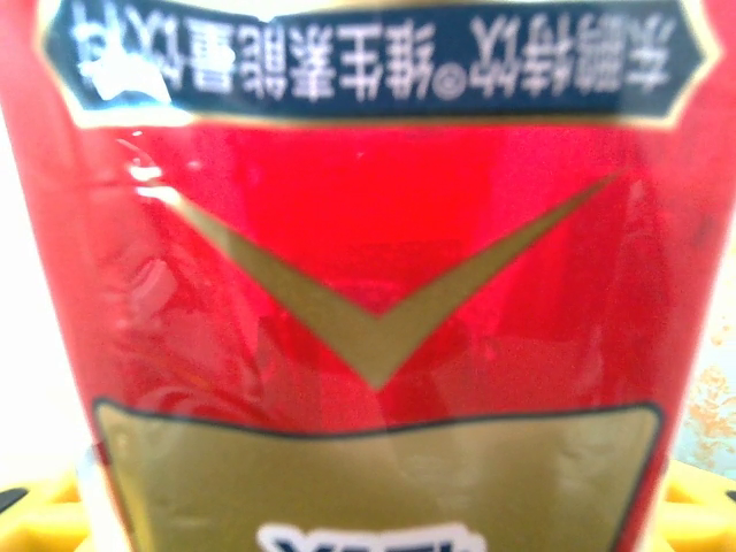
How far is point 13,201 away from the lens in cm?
31.9

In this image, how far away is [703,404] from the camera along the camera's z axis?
300mm

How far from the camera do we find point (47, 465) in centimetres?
37.3

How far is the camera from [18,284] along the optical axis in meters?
0.333

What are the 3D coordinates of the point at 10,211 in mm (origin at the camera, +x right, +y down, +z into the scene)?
(-260, -44, 319)

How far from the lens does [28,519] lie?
0.057 m

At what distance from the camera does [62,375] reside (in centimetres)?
36.0

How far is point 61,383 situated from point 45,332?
0.045 meters

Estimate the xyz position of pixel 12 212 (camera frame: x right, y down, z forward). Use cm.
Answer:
(-25.9, -4.3, 32.0)

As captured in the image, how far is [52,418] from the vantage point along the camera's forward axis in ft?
1.199

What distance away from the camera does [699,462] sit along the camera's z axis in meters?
0.315

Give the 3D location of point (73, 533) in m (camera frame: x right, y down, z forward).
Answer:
(-0.038, 0.033, 0.057)

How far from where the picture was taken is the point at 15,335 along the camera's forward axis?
341mm
